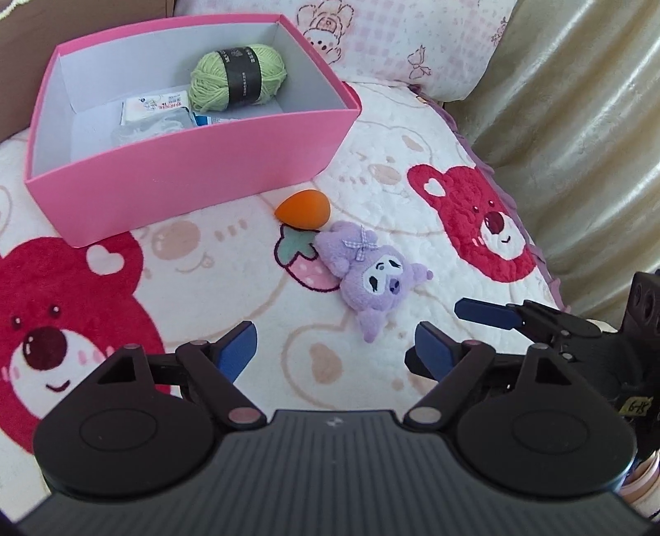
Looking at the picture, what's the actual width of the orange egg-shaped toy at (305,211)?
[a] 7.3 cm
[b] 3.7 cm
[b]
Calculate the distance from the orange egg-shaped toy at (305,211) to the purple plush toy at (376,278).
[a] 41.4 cm
[b] 19.4 cm
[c] 4.3 cm
[d] 9.1 cm
[d]
Next: overall length of the orange egg-shaped toy at (305,211).
[a] 1.0 cm
[b] 1.7 cm
[c] 3.0 cm
[d] 5.3 cm
[d]
